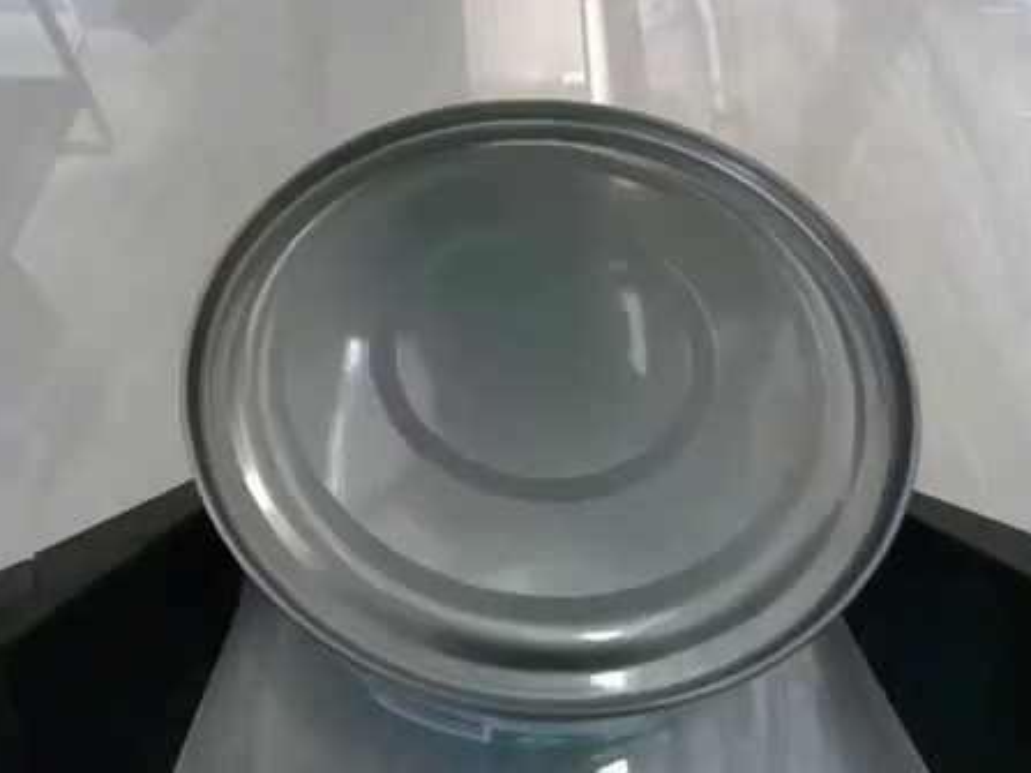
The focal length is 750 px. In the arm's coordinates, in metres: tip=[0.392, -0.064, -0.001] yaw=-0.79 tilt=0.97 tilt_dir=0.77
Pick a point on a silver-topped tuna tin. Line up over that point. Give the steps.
Silver-topped tuna tin: pixel (547, 404)
Spot straight below the gripper: (536, 497)
Offset right in the image ~ -0.001 m
Offset up in the image ~ 0.002 m
Image right, in the arm's axes = (cos(yaw), sin(yaw)) = (cos(-0.79), sin(-0.79)) = (0.704, -0.710)
Image up, in the arm's axes = (-sin(yaw), cos(yaw)) = (0.710, 0.704)
Move = offset right * image right + offset up * image up = -0.001 * (0.704, -0.710) + 0.002 * (0.710, 0.704) = (0.001, 0.002) m
New position = tip + move = (0.392, -0.064) + (0.001, 0.002) = (0.393, -0.062) m
Length of the move = sqrt(0.001**2 + 0.002**2) = 0.002 m
Already lined up (within 0.02 m)? 0.002 < 0.02, so yes
